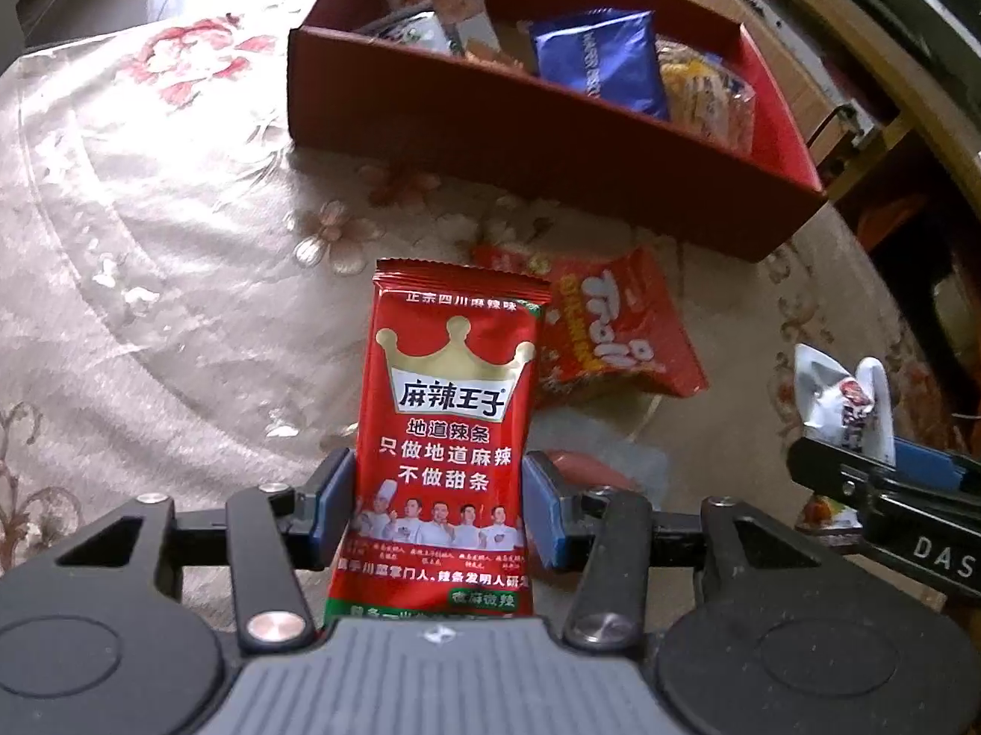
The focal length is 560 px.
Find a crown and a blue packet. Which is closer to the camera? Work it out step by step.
Crown: pixel (452, 362), depth: about 15.7 cm
Blue packet: pixel (602, 52), depth: about 26.4 cm
Depths: 15.7 < 26.4
Answer: crown
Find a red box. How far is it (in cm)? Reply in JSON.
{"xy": [360, 95], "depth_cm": 23.0}
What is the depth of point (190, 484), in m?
0.179
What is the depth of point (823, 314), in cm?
29.4
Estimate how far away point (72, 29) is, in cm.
66.8
